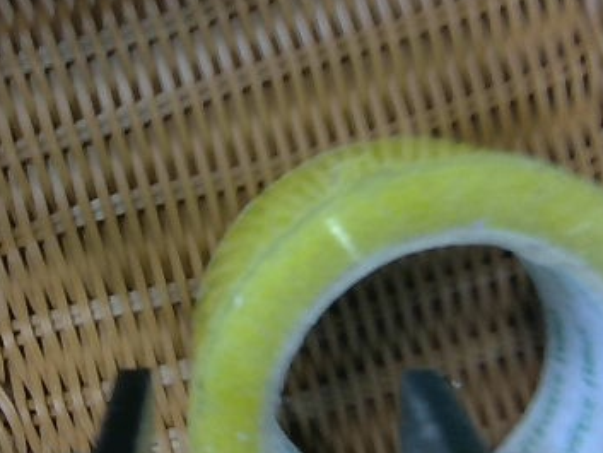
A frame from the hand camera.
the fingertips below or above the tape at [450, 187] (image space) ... Below
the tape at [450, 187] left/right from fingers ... Right 0.035 metres
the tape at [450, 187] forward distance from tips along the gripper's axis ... 0.005 metres
